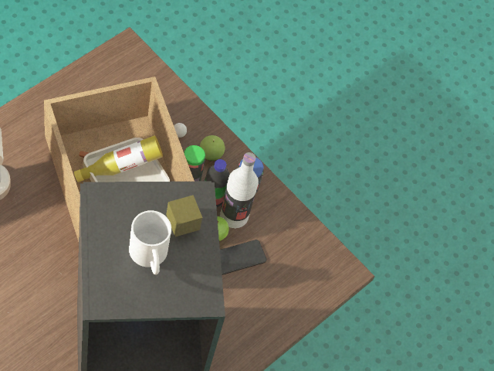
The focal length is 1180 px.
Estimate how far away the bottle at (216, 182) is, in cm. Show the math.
Real size ≈ 5.6 cm
Opposite edges: (205, 179), (226, 185)
Size in pixels = sqrt((226 - 205)^2 + (185 - 179)^2) = 22 px
Depth = focal length * real size / size in pixels = 1180 * 5.6 / 22 = 300.4 cm
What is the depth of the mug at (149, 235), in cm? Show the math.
Real size ≈ 11.2 cm
Opposite edges: (145, 266), (154, 211)
Size in pixels = sqrt((154 - 145)^2 + (266 - 211)^2) = 56 px
Depth = focal length * real size / size in pixels = 1180 * 11.2 / 56 = 236.0 cm
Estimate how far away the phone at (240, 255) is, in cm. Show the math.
Real size ≈ 6.7 cm
Opposite edges: (237, 244), (244, 268)
Size in pixels = sqrt((244 - 237)^2 + (268 - 244)^2) = 25 px
Depth = focal length * real size / size in pixels = 1180 * 6.7 / 25 = 316.2 cm
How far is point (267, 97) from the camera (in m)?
4.451
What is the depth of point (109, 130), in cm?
322.8
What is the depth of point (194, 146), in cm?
306.8
